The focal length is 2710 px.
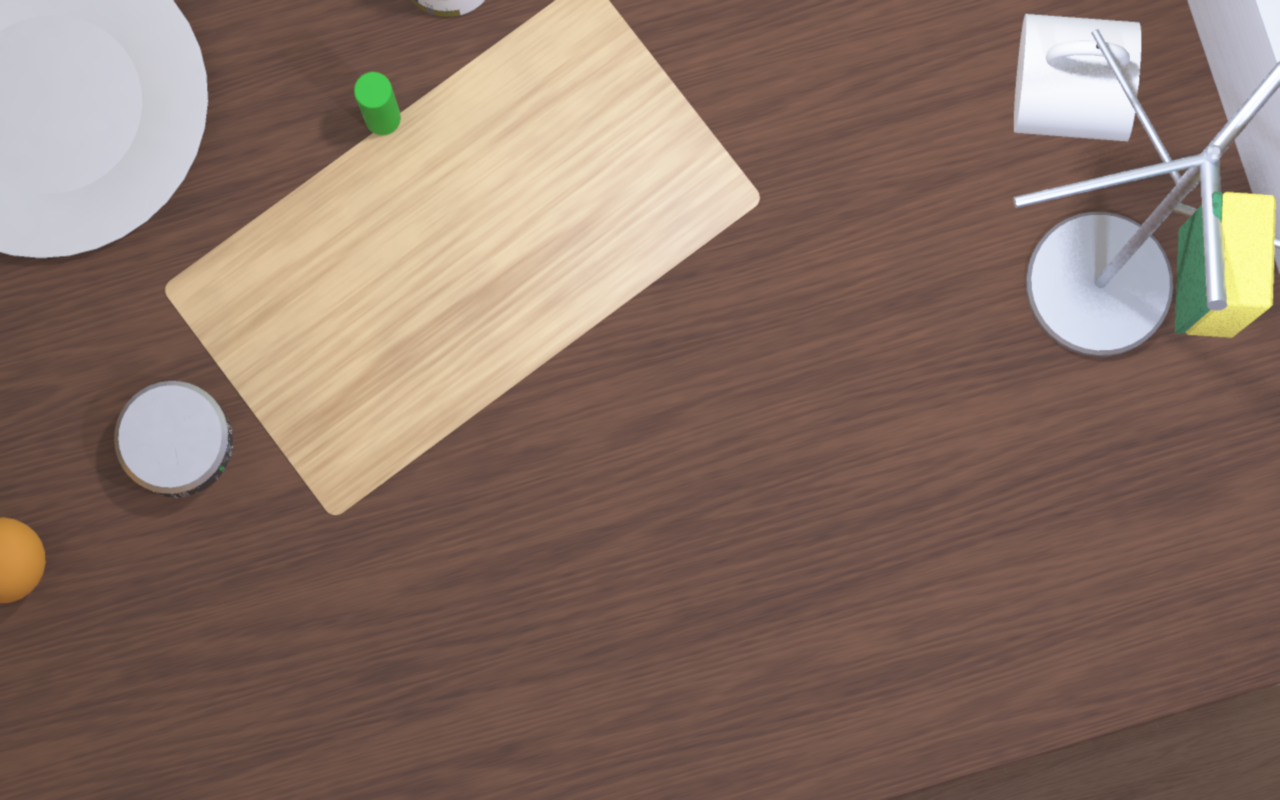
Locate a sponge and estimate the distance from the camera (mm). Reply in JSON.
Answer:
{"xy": [1240, 265], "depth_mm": 1642}

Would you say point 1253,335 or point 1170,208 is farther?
point 1253,335

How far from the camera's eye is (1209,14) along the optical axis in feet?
6.787

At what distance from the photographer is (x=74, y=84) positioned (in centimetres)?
209.9

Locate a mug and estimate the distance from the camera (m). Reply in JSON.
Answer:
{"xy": [1075, 78], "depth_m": 1.791}

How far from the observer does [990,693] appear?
203.4 cm

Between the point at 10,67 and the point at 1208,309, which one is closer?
the point at 1208,309

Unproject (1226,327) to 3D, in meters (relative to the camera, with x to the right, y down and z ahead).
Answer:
(0.370, -0.046, 1.710)

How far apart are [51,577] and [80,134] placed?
34.2cm

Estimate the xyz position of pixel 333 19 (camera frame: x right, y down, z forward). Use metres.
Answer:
(-0.239, -0.296, 2.112)

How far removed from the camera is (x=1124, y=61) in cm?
176.8

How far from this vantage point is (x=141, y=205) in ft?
6.806

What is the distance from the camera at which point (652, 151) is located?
2.095m

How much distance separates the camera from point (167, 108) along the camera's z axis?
2.090m

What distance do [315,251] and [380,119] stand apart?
0.116 meters

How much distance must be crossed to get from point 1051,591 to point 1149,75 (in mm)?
410

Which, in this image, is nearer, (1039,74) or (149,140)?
(1039,74)

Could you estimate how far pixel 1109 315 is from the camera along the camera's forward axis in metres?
2.063

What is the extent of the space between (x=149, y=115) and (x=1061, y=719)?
32.86 inches
